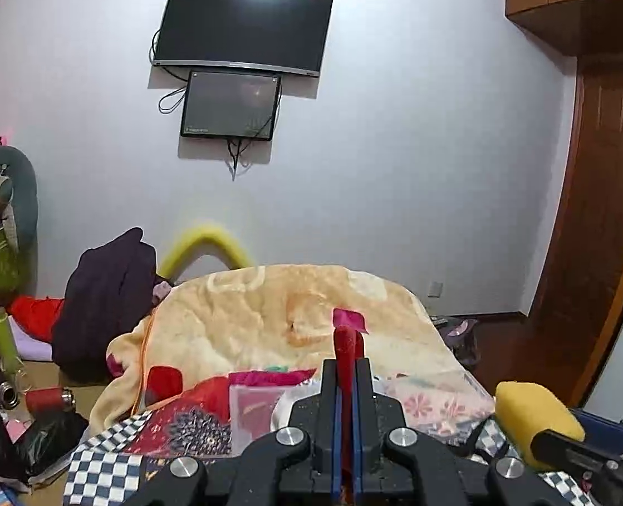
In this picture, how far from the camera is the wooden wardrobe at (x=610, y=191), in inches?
57 in
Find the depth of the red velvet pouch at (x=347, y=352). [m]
0.10 m
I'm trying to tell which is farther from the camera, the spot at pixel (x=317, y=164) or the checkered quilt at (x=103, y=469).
the spot at pixel (x=317, y=164)
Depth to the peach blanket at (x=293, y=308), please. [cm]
81 cm
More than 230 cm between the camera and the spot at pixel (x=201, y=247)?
no
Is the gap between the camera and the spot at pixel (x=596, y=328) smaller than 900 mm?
no
